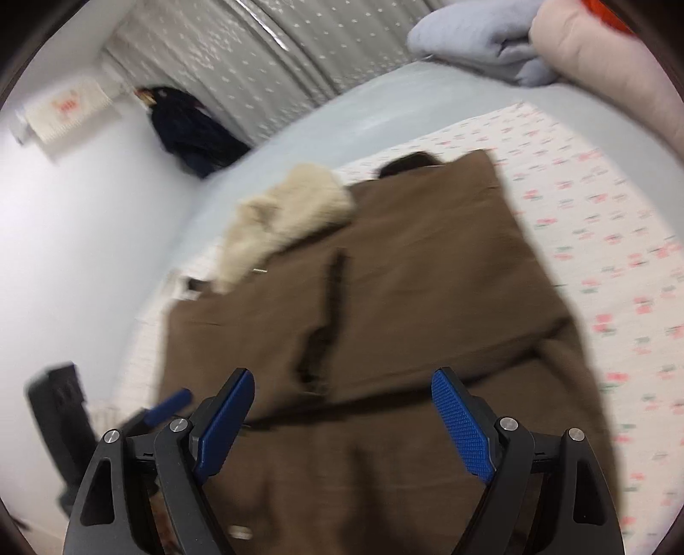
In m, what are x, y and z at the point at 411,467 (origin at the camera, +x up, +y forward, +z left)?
(-0.100, 0.130, -0.039)

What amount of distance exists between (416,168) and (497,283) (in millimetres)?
226

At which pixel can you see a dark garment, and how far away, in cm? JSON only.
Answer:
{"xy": [188, 124], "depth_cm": 140.8}

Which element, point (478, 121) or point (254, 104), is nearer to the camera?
point (478, 121)

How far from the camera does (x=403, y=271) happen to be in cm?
19.9

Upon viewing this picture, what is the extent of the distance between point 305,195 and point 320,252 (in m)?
0.110

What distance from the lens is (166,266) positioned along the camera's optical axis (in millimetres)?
891

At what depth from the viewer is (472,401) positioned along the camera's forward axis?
83 millimetres

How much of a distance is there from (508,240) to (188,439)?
0.679 feet

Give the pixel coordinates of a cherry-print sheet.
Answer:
(599,214)

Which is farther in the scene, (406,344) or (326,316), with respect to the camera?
(326,316)

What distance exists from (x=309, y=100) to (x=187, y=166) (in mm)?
1138

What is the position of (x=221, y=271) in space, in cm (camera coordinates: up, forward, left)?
(4.2, 37.5, 19.0)

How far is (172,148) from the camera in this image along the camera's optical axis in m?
1.472

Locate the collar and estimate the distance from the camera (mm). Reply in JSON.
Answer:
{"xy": [282, 214], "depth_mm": 354}

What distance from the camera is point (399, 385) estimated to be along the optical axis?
156 millimetres

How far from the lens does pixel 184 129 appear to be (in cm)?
140.8

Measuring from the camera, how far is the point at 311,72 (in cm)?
139.4

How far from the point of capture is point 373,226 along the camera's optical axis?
262 mm

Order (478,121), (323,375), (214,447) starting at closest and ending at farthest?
(214,447) → (323,375) → (478,121)
